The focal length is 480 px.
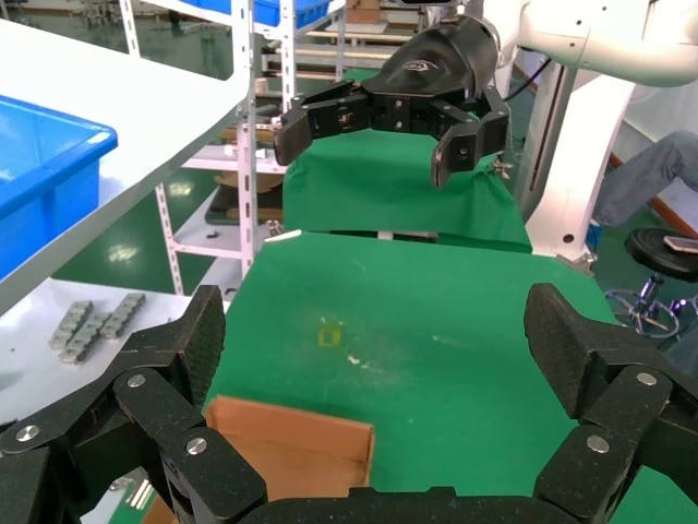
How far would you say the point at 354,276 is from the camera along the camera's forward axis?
796 mm

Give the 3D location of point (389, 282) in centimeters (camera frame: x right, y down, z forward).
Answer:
(6.7, 3.4, 79.0)

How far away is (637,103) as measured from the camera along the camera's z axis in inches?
133.75

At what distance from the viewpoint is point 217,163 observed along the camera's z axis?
1473 millimetres

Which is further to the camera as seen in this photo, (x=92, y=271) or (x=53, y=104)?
(x=92, y=271)

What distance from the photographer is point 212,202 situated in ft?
6.311

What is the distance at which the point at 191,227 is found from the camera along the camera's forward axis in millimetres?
1760

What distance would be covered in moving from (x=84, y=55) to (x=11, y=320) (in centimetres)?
48.6

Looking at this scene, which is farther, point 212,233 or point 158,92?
point 212,233

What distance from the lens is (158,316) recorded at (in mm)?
852

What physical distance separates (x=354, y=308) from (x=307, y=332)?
0.297 feet

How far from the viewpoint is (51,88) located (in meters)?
0.573

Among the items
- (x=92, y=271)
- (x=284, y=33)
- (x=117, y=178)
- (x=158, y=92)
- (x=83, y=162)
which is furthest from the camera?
(x=92, y=271)

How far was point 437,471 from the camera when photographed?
505mm

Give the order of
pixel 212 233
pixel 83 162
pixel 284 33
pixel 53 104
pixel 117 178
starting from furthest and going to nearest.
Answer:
pixel 212 233, pixel 284 33, pixel 53 104, pixel 117 178, pixel 83 162

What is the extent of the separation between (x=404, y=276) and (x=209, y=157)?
943 mm

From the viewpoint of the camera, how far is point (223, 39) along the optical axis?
197.66 inches

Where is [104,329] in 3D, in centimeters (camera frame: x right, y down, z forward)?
(-42.0, 11.5, 80.0)

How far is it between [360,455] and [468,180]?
981mm

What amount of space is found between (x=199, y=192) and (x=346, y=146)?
170.8 centimetres

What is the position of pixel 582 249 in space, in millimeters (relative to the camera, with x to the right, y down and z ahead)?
(871, -47, 1780)

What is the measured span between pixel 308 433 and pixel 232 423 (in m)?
0.084
